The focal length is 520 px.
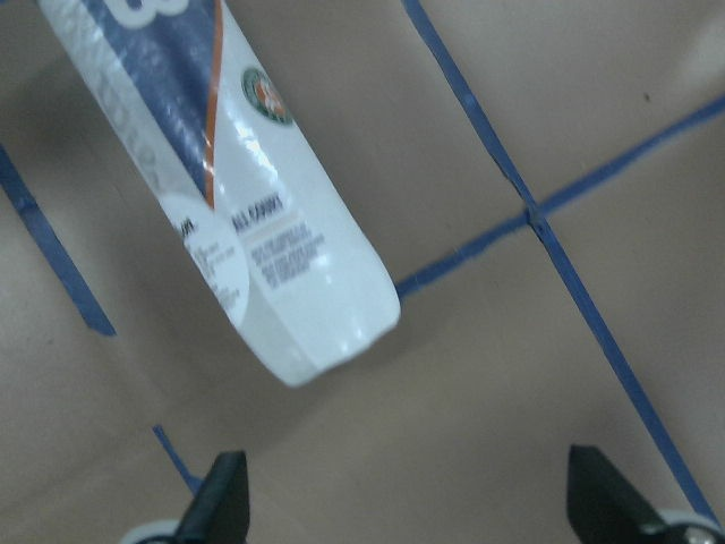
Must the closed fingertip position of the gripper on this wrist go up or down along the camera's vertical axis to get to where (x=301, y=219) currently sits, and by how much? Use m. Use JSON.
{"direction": "up", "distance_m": 0.081}

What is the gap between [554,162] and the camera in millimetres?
320

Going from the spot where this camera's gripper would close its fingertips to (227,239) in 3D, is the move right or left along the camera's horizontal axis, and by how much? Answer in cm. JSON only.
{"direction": "left", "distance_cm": 7.0}

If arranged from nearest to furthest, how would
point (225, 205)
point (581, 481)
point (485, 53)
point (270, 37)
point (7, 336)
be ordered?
1. point (581, 481)
2. point (225, 205)
3. point (7, 336)
4. point (270, 37)
5. point (485, 53)

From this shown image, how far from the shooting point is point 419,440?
29.6 cm

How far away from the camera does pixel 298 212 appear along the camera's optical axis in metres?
0.222

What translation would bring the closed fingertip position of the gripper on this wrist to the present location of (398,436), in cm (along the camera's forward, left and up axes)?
(13.4, -0.5, -3.4)

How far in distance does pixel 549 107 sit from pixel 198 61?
0.212m

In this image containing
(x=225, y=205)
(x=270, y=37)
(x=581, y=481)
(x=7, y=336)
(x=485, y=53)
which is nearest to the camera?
(x=581, y=481)

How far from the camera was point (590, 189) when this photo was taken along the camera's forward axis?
323 mm

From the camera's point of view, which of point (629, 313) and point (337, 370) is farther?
point (629, 313)

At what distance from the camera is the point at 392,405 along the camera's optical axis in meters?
0.295

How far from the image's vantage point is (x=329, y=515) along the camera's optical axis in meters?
0.285

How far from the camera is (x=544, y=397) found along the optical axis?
31.0 cm

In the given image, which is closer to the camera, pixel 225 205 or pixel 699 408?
pixel 225 205

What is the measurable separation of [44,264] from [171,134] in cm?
11.5

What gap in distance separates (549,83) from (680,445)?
239mm

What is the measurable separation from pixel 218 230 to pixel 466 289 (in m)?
0.151

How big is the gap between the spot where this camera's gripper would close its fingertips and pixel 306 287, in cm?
8.9

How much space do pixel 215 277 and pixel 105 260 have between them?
0.088 metres

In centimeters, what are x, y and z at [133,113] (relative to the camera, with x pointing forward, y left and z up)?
(21.5, 9.7, 6.4)

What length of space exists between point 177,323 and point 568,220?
235mm

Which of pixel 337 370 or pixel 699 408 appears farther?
pixel 699 408

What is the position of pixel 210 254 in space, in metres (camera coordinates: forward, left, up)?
(0.223, 0.068, 0.006)

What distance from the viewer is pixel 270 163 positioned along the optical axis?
0.723 feet

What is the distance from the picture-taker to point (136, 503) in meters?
0.269

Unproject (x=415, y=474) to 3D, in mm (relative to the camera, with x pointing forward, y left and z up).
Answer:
(294, -26, -116)
